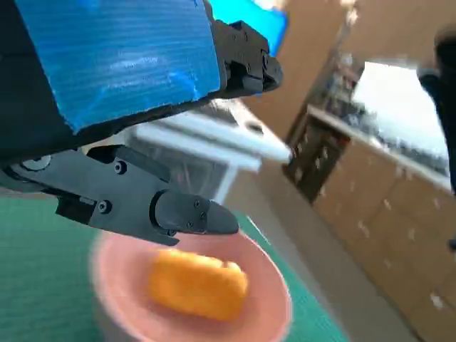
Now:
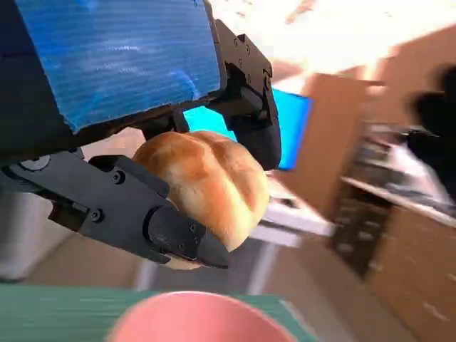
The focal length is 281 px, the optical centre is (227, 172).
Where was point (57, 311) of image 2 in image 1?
[32, 222]
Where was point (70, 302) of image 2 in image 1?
[45, 214]
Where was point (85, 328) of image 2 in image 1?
[64, 237]
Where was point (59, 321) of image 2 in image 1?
[36, 231]
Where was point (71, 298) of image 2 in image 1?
[45, 210]
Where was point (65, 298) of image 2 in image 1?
[39, 210]
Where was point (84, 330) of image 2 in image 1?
[63, 240]
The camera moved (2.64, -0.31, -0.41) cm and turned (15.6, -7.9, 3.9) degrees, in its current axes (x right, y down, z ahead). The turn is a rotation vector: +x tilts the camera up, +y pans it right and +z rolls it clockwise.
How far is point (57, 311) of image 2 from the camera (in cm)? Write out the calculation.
Same point in image 1: (32, 222)
Lens distortion: small
Without the rotation = (32, 222) rotated by (-15.6, 7.9, -3.9) degrees = (76, 312)
Disparity in x = 76 − 57 = 19 px
Pixels from centre = 76 − 227 = -151 px
Depth = (focal length × move right − pixels from centre × move ahead) / disparity = (281 × 2.64 − (-151) × (-0.41)) / 19 = (741.84 − 61.91) / 19 = 679.93 / 19 = 35.8 cm
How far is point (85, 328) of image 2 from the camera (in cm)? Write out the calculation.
Same point in image 1: (64, 237)
Lens distortion: small
Without the rotation = (64, 237) rotated by (-15.6, 7.9, -3.9) degrees = (105, 328)
Disparity in x = 105 − 85 = 20 px
Pixels from centre = 105 − 227 = -122 px
Depth = (focal length × move right − pixels from centre × move ahead) / disparity = (281 × 2.64 − (-122) × (-0.41)) / 20 = (741.84 − 50.02) / 20 = 691.82 / 20 = 34.6 cm
